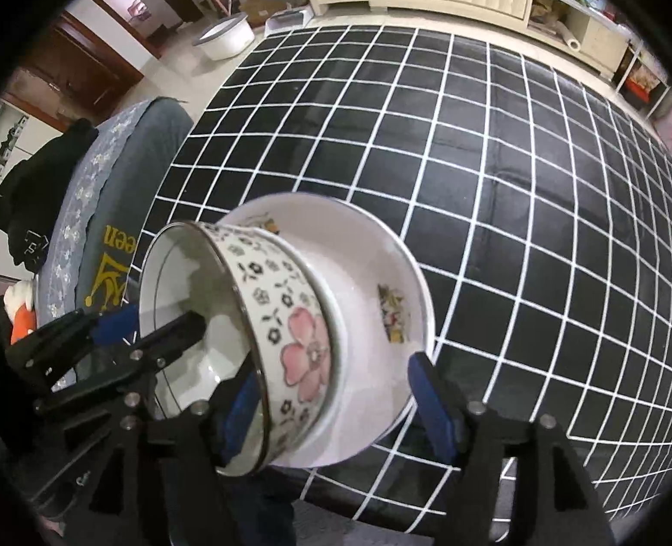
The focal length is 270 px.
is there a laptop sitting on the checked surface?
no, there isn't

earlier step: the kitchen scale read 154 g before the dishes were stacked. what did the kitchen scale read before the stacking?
the scale read 154 g.

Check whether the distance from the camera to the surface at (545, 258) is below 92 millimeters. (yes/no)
No.

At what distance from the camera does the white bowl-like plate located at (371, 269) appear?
About 143 millimeters.

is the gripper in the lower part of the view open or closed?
it looks open

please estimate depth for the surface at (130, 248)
About 441 millimeters.

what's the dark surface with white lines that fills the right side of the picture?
it's a table top or cover with a black and white grid pattern.

